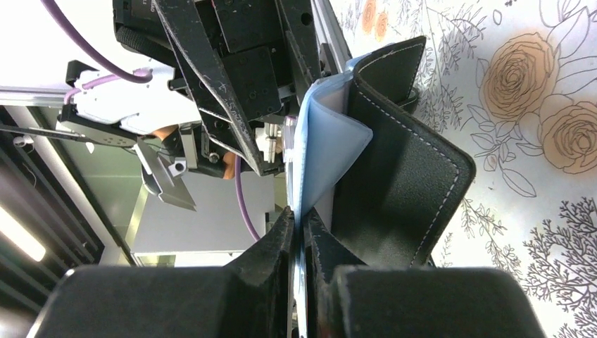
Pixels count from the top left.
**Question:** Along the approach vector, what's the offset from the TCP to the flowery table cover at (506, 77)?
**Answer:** ~4.7 centimetres

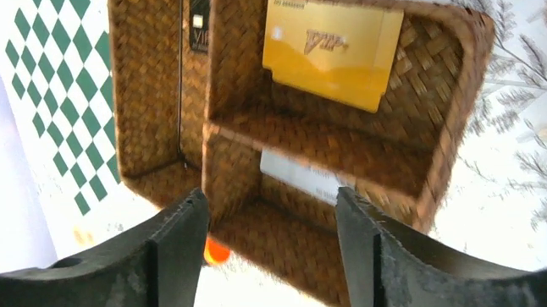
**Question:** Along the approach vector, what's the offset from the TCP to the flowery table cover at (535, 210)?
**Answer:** ~3.4 centimetres

